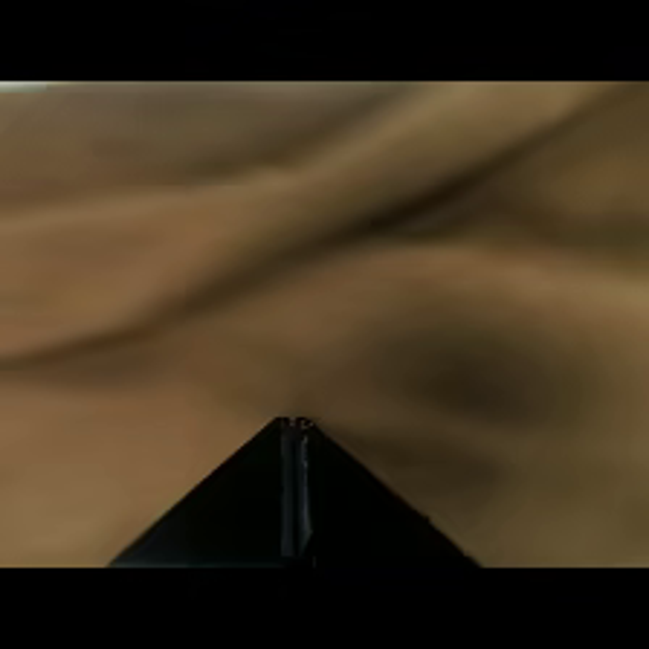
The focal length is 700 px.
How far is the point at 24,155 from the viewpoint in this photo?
204 millimetres

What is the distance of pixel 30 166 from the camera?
205 millimetres

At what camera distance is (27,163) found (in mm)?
205

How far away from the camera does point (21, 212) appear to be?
205mm
